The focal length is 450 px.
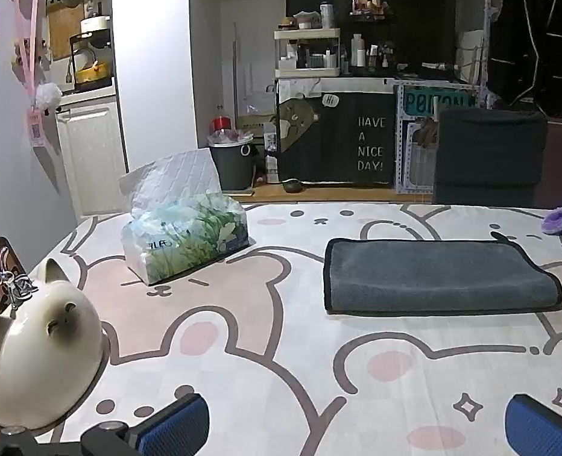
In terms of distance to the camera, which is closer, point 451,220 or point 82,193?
point 451,220

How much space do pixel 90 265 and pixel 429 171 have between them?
75.27 inches

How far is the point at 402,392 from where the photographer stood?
389 mm

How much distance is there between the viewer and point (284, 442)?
1.143 feet

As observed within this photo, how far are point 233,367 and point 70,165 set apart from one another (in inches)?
96.49

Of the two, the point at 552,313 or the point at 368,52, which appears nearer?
the point at 552,313

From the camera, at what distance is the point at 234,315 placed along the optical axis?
1.741 feet

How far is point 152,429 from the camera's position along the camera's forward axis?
10.6 cm

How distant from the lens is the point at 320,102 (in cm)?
227.0

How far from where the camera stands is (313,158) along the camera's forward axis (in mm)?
2397

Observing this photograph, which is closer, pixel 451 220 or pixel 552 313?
pixel 552 313

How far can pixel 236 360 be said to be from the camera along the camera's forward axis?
45.3cm

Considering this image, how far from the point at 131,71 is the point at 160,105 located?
255mm

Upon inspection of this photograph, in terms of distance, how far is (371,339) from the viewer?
0.468 meters

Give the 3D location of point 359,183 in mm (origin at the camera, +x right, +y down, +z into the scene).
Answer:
(417, -243, 2396)

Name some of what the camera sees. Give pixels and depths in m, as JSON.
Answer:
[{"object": "dark chair", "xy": [491, 155], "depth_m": 1.334}, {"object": "tissue pack", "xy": [187, 231], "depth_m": 0.617}, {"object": "white cat figurine", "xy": [34, 354], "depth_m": 0.365}, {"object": "grey towel", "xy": [440, 276], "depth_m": 0.554}, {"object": "bunny-print table cover", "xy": [359, 384], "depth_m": 0.404}]

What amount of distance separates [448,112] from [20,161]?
123.9cm

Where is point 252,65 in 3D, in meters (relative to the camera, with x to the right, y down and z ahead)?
(-0.193, -0.976, 2.595)
